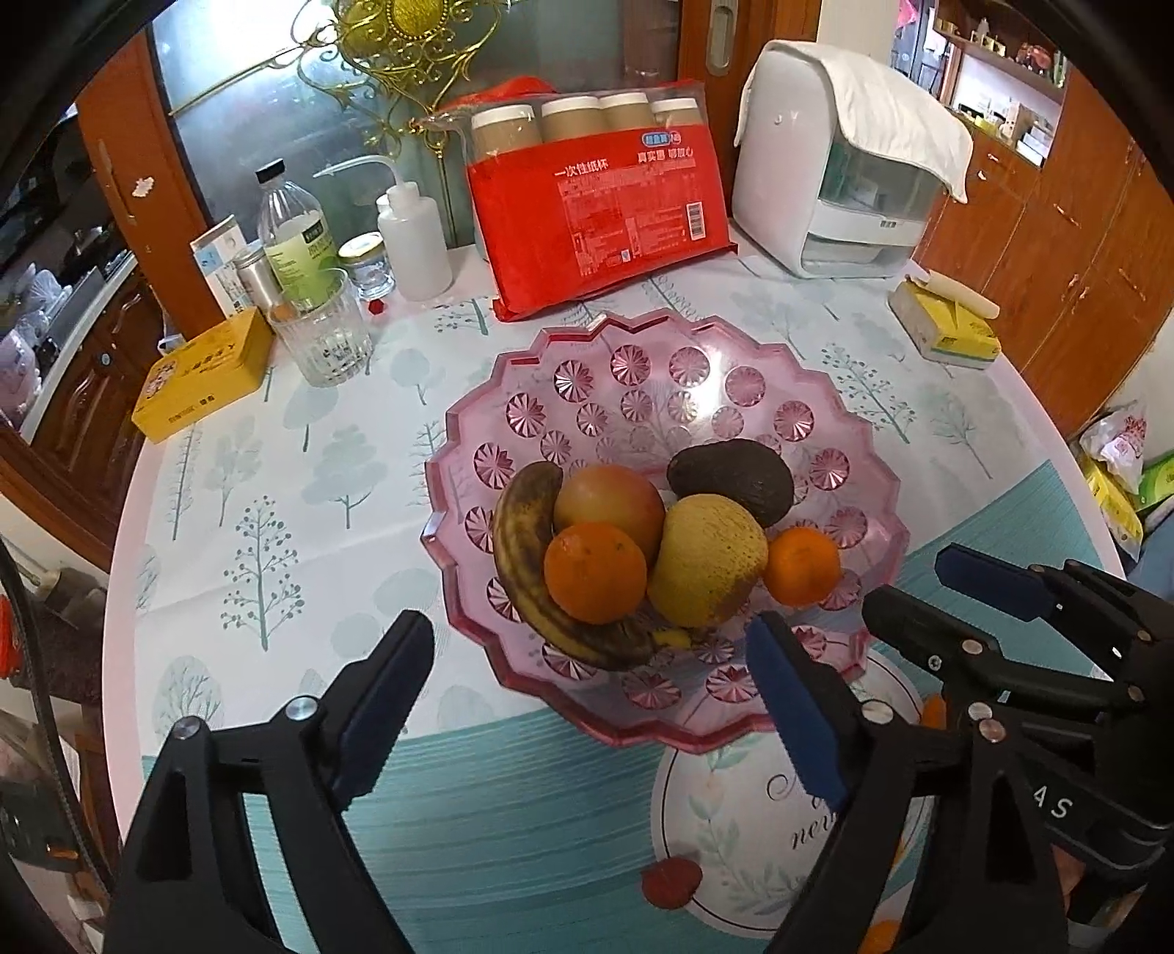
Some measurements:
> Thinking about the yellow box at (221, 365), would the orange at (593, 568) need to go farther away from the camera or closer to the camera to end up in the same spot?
Farther
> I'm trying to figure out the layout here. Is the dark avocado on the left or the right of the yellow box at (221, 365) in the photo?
Right
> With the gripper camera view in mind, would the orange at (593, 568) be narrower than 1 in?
No
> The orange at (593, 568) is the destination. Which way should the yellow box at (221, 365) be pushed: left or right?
Right
